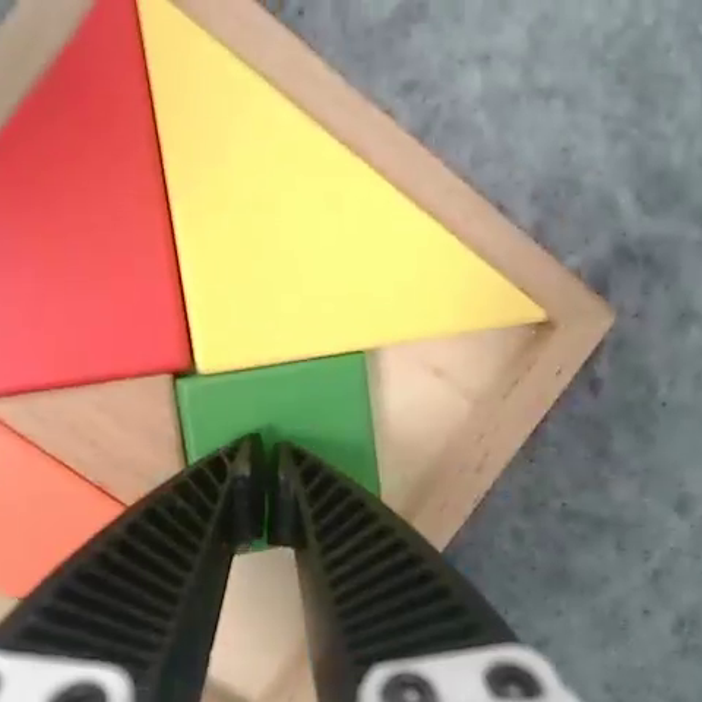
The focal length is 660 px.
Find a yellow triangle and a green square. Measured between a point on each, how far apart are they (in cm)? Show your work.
Yellow triangle: at (299, 220), depth: about 12.2 cm
Green square: at (277, 402), depth: about 12.3 cm
Gap in the image plane: about 3.4 cm
Depth gap = 12.3 - 12.2 = 0.1 cm
Total distance = sqrt(gap in the image plane^2 + depth gap^2) = sqrt(3.4^2 + 0.1^2) = 3.4 cm
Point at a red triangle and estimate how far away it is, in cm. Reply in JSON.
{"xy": [37, 280], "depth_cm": 11.8}
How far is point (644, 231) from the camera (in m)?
0.138
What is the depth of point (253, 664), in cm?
13.4
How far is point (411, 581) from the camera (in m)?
0.090
